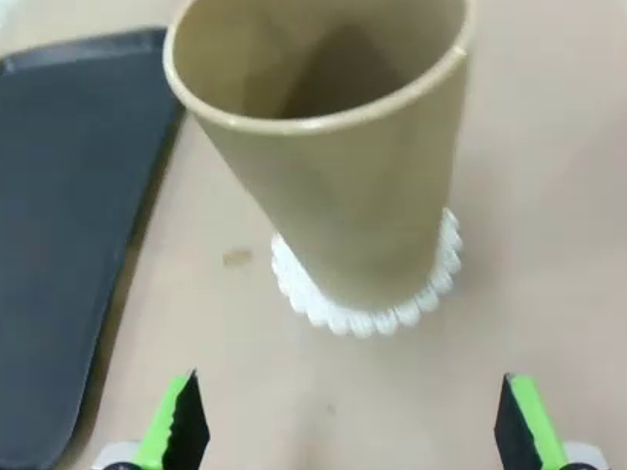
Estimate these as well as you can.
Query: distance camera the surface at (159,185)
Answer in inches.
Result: Around 13.1 inches.
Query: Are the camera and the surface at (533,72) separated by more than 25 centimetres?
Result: yes
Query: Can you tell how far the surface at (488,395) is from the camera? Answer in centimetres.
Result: The surface at (488,395) sits about 23.6 centimetres away.
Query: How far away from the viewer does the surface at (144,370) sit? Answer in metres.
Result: Approximately 0.276 metres.
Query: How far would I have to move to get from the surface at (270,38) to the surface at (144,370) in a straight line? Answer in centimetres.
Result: About 18.2 centimetres apart.
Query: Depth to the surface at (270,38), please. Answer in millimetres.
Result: 190 millimetres from the camera.
